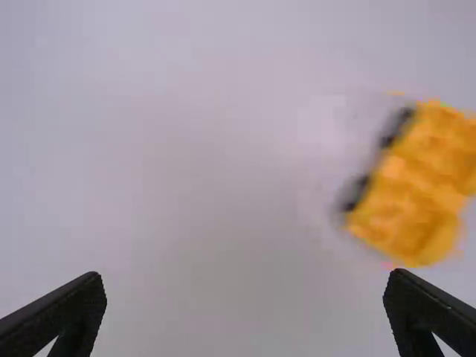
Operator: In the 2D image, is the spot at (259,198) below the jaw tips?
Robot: No.
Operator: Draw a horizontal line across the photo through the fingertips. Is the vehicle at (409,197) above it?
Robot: Yes.
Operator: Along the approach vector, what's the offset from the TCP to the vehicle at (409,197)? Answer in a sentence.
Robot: I'd say 80 millimetres.
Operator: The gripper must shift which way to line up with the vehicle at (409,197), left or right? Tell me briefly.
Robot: From what I can see, right.
